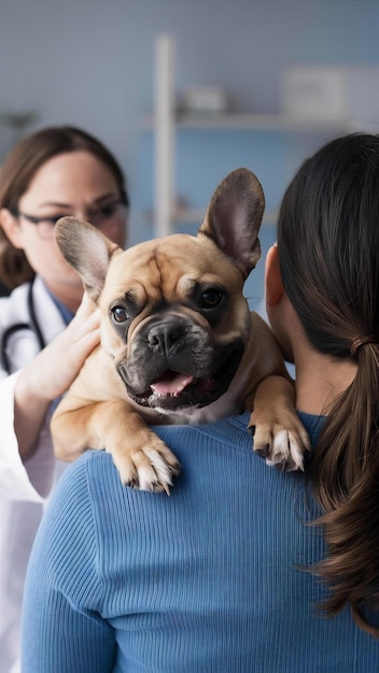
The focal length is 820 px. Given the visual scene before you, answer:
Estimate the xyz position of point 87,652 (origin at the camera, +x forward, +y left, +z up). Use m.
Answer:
(0.76, 0.09, -0.29)

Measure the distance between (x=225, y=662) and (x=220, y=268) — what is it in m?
0.42

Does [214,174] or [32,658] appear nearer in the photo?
[32,658]

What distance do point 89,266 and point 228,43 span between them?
13.7 feet

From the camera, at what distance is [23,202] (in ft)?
4.94

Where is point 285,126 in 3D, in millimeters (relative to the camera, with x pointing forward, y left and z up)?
(4457, -524, 1145)

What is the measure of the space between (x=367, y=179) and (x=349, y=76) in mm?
4340

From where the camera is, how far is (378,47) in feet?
15.9

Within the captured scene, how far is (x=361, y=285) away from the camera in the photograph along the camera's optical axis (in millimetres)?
700

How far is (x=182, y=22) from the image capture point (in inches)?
187

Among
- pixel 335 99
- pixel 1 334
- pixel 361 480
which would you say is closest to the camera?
pixel 361 480

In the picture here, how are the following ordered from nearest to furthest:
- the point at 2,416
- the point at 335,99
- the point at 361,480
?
the point at 361,480, the point at 2,416, the point at 335,99

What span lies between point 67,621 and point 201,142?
13.9 feet

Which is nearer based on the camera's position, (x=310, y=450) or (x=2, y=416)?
(x=310, y=450)

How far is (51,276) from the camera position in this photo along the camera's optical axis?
1468 millimetres

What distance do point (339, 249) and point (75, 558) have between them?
1.15ft

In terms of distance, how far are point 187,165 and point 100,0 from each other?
41.2 inches

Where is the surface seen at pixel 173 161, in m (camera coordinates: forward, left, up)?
(4.56, 0.09, 0.97)

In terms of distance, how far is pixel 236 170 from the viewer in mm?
861

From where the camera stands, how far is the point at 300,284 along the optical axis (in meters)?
0.74

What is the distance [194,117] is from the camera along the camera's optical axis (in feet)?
14.4

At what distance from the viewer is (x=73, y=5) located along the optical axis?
4668mm
